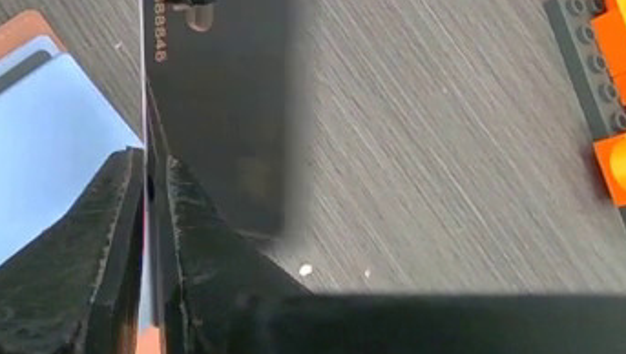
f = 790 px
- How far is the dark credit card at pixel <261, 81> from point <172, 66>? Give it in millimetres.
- about 20 mm
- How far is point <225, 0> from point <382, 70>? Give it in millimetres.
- about 222 mm
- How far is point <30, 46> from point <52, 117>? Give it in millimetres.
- about 28 mm
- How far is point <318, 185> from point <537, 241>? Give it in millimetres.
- about 119 mm
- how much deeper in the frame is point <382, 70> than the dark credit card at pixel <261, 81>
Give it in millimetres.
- about 208 mm
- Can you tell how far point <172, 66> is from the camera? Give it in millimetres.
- about 150 mm
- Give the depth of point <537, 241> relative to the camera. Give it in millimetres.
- about 394 mm
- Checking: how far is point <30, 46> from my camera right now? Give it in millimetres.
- about 269 mm
